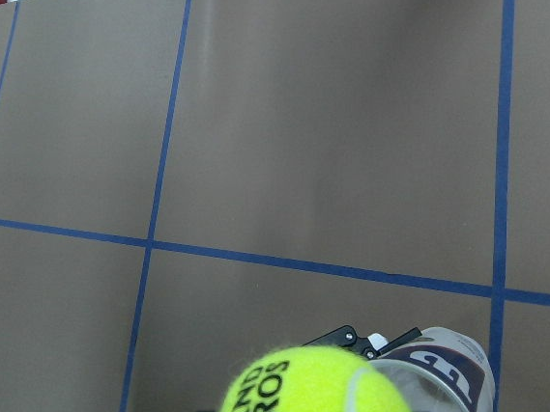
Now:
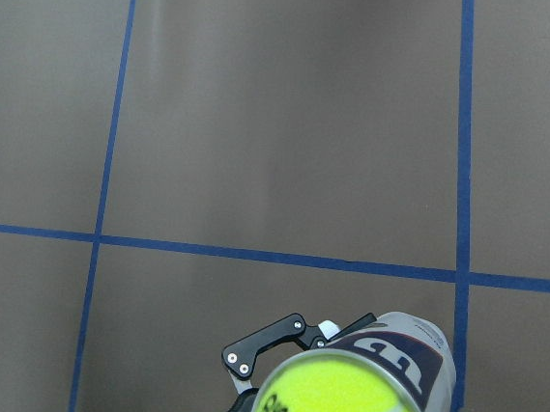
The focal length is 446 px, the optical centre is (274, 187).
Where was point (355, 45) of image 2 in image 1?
[398, 71]
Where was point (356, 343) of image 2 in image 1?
[411, 356]
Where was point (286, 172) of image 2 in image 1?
[330, 188]
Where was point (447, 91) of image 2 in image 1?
[486, 116]
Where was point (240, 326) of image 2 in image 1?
[284, 330]
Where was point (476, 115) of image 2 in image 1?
[514, 140]
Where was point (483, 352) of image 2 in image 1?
[517, 364]
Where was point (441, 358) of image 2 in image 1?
[483, 372]
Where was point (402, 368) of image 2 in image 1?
[454, 379]
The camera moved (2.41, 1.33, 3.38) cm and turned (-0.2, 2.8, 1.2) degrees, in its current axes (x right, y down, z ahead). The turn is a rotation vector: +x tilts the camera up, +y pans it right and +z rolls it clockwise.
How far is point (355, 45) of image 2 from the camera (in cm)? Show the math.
Same point in image 1: (398, 71)
Lens distortion: small
Corrected for the turn = (398, 71) rotated by (0.2, -2.8, -1.2) degrees = (372, 68)
Shift in y = 68 - 45 = 23 px
Pixels from centre = 68 - 187 = -119 px
Depth = (focal length · move down - pixels from centre · move ahead) / shift = (446 · 1.33 - (-119) · 3.38) / 23 = (593.18 - (-402.22)) / 23 = 995.4 / 23 = 43.3 cm
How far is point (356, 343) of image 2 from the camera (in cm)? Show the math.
Same point in image 1: (411, 356)
Lens distortion: small
Corrected for the turn = (411, 356) rotated by (0.2, -2.8, -1.2) degrees = (391, 349)
Shift in x = 391 - 356 = 35 px
Pixels from centre = 391 - 274 = 117 px
Depth = (focal length · move right - pixels from centre · move ahead) / shift = (446 · 2.41 - 117 · 3.38) / 35 = (1074.86 - 395.46) / 35 = 679.4 / 35 = 19.4 cm
